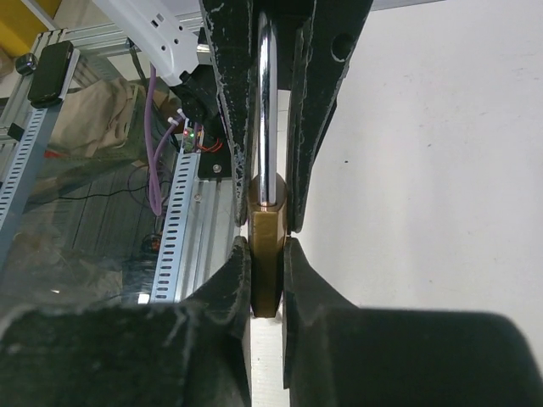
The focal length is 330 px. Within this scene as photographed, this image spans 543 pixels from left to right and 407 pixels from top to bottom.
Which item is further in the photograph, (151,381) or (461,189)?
(461,189)

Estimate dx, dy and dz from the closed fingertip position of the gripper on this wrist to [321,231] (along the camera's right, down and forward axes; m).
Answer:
(0.070, 0.017, 0.310)

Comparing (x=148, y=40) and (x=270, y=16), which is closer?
(x=270, y=16)

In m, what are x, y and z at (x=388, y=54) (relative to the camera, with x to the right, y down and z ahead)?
(0.193, -0.254, 0.549)

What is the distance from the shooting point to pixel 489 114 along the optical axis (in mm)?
469

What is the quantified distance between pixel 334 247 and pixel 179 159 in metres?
0.304

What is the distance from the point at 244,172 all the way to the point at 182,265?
38.5cm

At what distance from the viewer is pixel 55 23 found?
2045 mm

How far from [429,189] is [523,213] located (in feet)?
0.367

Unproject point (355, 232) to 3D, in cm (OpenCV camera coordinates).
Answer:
(11.2, 3.6, 44.8)

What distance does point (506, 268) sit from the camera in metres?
0.391

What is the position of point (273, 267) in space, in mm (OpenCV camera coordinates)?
(0, 23, 123)

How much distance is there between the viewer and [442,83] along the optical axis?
19.91 inches

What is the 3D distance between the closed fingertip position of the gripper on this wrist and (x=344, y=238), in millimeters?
316

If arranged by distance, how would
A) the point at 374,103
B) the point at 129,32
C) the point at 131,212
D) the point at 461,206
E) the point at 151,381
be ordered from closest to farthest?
the point at 151,381 → the point at 129,32 → the point at 461,206 → the point at 374,103 → the point at 131,212

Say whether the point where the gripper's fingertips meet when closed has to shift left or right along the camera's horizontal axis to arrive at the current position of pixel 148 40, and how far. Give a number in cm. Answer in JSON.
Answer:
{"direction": "left", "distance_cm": 14.6}

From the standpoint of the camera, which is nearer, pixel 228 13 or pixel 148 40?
pixel 228 13

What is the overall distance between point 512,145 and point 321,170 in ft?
0.855

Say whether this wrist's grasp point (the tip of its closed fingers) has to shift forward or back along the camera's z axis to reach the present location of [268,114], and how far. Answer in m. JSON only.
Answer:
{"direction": "back", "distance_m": 0.033}

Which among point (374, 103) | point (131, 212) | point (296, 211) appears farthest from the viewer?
point (131, 212)

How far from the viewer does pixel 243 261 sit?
0.111 meters

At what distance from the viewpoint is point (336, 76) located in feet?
0.397

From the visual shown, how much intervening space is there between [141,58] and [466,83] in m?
0.667

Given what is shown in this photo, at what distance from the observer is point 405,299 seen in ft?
1.320

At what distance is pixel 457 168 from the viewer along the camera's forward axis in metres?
0.450

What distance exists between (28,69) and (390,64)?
0.782m

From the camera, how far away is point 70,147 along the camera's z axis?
0.862m
